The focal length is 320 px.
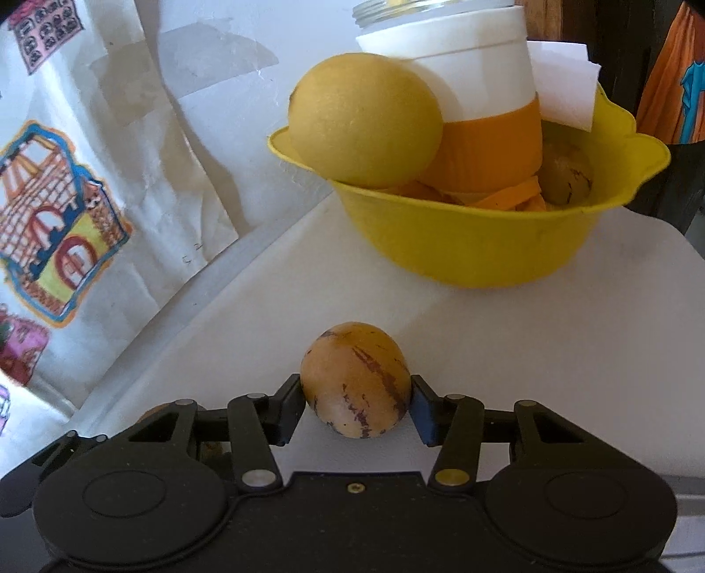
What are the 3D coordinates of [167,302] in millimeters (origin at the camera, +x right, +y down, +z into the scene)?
(-130, 0, 201)

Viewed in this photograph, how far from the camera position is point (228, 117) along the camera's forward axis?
17.3 cm

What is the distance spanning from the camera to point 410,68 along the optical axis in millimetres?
105

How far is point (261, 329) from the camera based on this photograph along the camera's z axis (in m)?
0.209

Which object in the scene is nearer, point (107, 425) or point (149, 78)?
point (149, 78)

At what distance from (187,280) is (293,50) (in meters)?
0.176

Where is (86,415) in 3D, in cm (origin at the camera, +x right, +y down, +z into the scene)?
(-20.6, 8.6, 17.8)

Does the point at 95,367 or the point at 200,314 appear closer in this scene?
the point at 95,367

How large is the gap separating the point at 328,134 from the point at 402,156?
26 mm

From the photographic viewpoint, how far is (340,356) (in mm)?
116

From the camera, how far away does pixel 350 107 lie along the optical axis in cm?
9.1

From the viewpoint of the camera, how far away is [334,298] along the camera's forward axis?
21.0 centimetres

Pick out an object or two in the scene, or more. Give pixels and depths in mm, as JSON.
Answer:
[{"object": "yellow bowl", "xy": [463, 247], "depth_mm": 131}]

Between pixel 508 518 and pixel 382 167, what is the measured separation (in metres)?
0.106

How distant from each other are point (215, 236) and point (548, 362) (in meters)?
0.224

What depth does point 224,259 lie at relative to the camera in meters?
0.226

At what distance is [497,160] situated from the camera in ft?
0.430

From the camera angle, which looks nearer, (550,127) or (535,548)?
(535,548)
